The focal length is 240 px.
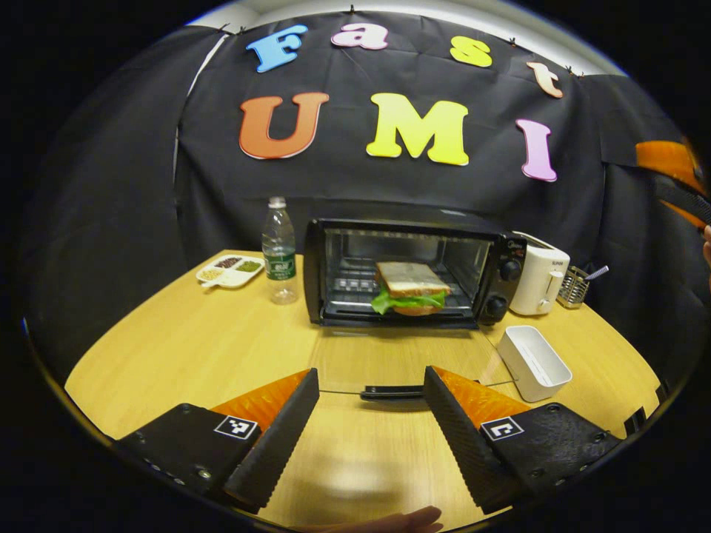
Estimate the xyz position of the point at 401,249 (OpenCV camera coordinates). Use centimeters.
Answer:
(10.8, -4.5, 55.3)

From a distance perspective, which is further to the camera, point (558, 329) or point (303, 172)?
point (303, 172)

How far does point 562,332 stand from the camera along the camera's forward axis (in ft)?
1.068

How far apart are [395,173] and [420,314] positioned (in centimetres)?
53.9

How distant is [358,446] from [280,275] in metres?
0.339

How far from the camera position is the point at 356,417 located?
8.43 inches

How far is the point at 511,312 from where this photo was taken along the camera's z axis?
411 mm

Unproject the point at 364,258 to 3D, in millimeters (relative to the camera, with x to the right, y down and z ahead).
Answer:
(20, -21, 552)

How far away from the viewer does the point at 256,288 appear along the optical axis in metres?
0.490

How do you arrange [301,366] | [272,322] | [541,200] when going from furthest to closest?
[541,200] > [272,322] > [301,366]

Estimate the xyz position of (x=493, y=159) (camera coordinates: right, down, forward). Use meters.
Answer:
(0.458, -0.420, 0.627)

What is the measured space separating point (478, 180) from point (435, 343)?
25.00 inches

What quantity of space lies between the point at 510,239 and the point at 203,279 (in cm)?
62.3

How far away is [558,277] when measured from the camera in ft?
1.079

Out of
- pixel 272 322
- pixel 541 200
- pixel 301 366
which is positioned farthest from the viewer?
pixel 541 200

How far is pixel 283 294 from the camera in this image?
43.1 centimetres

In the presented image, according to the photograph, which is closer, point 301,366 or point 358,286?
point 301,366

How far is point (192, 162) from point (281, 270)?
65.9 centimetres

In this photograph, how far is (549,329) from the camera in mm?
343

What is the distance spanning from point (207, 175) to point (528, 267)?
0.974m

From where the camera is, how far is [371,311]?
36.2 centimetres

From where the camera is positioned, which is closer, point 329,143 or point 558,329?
point 558,329

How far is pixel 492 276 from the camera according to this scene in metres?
0.316
